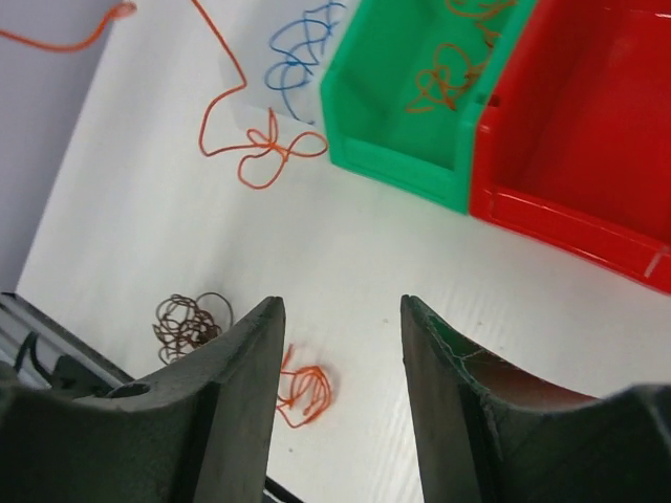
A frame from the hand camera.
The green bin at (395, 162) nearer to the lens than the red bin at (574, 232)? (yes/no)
No
